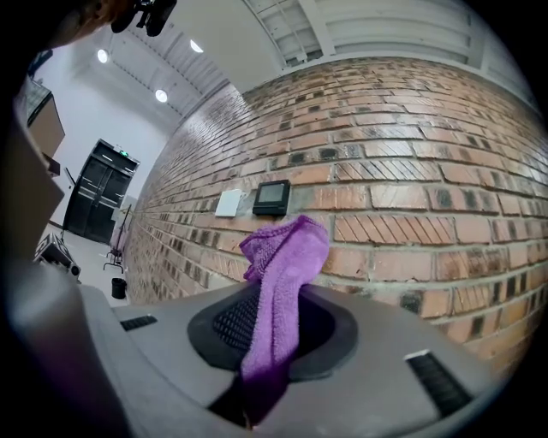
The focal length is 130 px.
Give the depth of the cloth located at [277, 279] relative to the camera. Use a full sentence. From where the picture was taken, the cloth located at [277, 279] is about 8.8 cm away.
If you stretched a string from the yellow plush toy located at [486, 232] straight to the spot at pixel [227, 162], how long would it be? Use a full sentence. No yellow plush toy in view, so I can't say.
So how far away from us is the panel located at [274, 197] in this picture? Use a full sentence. The z-distance from the camera to the panel located at [274, 197] is 30.2 cm.
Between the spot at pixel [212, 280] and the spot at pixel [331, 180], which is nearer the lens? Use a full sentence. From the camera's viewpoint, the closer of the spot at pixel [331, 180] and the spot at pixel [212, 280] is the spot at pixel [331, 180].
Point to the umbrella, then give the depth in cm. I can't spot any umbrella.
